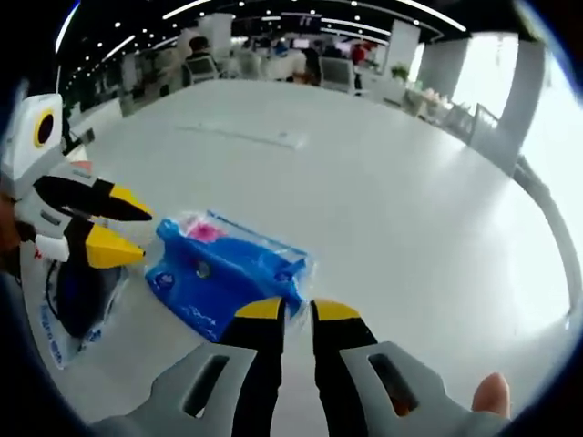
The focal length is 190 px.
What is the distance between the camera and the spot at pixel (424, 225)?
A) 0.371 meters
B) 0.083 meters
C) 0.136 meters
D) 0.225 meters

D

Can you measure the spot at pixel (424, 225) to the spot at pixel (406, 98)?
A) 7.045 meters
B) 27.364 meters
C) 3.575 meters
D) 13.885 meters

C

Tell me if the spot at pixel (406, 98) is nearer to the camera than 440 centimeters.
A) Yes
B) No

A

